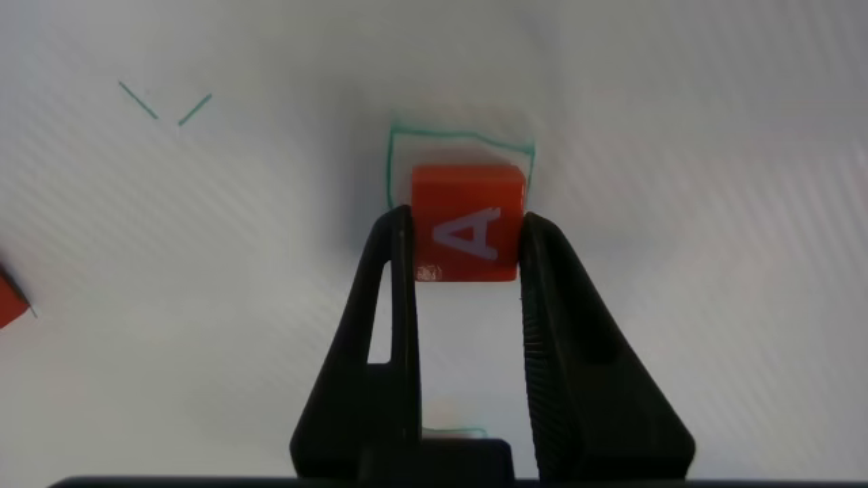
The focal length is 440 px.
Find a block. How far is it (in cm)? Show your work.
Position in the image: (468, 195)
Edges: (468, 166), (468, 281)
Span in pixels = 281 − 166 = 115 px
Physical span ≈ 3.1 cm
Depth = focal length × physical span / span in pixels = 440 × 3.1 / 115 = 11.9 cm
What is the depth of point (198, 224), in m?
0.13
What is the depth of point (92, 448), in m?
0.17
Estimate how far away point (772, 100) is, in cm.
11.7
